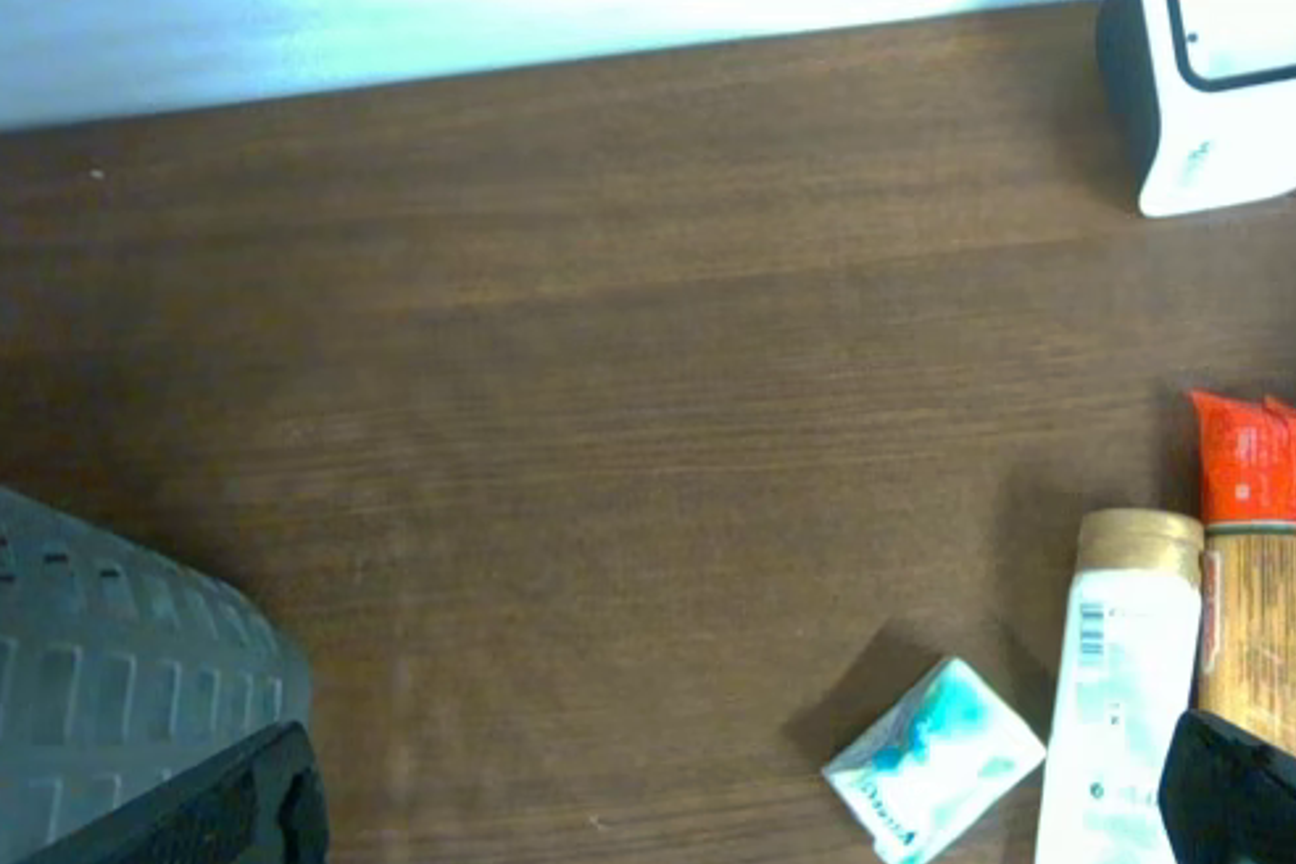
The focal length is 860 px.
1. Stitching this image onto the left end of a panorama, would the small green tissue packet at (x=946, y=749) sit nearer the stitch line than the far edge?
Yes.
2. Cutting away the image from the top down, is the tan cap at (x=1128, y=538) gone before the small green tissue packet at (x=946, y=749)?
Yes.
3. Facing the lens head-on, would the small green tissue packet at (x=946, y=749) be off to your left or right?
Left.
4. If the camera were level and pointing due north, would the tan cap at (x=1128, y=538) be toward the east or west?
East.
